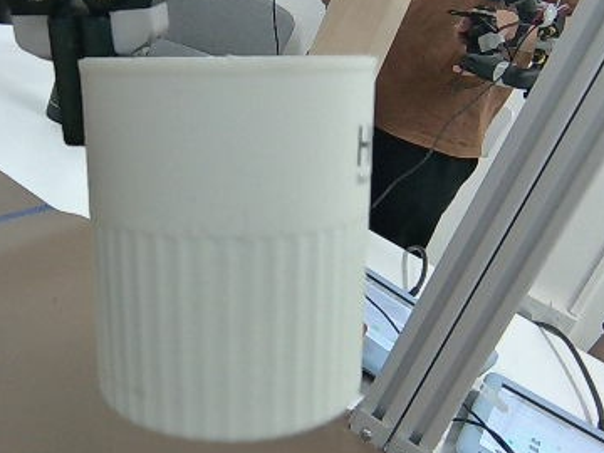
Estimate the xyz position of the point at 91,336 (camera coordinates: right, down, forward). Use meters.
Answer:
(-0.168, 0.088, 0.610)

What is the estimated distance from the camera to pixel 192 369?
161 mm

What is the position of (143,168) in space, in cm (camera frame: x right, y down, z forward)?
(-3.1, -1.1, 15.1)

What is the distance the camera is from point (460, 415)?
0.905m

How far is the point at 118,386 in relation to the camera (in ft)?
0.565

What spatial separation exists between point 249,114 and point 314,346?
5.2 cm

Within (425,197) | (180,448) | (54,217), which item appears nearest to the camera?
(180,448)

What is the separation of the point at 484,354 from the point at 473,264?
0.067 metres

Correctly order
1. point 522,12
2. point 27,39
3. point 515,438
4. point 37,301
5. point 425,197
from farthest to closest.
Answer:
point 425,197 → point 522,12 → point 515,438 → point 37,301 → point 27,39

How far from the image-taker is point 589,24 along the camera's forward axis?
50.2 centimetres

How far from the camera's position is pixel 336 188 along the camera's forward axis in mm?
159

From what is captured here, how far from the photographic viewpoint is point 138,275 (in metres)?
0.160

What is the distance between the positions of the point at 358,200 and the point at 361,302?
2.5cm

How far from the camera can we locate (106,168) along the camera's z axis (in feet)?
0.517

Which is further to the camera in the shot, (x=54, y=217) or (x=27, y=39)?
(x=54, y=217)

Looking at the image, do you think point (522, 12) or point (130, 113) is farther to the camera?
point (522, 12)

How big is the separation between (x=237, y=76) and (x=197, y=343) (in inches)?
2.17

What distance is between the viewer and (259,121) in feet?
0.480

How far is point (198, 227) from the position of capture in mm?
151

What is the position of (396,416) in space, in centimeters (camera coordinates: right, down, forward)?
(7.1, 14.6, 61.6)

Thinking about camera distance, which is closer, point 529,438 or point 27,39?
point 27,39

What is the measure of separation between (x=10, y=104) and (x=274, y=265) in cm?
120.4

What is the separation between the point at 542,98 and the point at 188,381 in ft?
1.379
